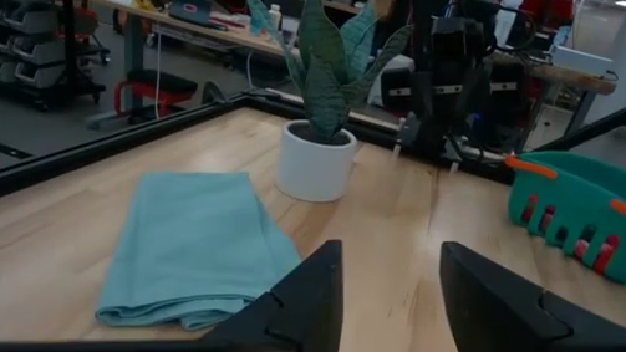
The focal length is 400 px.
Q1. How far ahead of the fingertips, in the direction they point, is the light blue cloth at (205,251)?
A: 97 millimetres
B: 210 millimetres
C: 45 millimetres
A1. B: 210 millimetres

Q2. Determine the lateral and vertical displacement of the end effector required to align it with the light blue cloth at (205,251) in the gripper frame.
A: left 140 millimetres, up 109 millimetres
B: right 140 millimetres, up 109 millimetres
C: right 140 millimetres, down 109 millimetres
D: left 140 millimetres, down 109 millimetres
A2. D: left 140 millimetres, down 109 millimetres

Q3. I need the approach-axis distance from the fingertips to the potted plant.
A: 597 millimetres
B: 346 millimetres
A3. B: 346 millimetres

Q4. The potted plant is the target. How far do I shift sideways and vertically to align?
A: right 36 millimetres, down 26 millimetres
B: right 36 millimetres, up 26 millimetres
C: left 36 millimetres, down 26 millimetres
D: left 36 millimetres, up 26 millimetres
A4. D: left 36 millimetres, up 26 millimetres

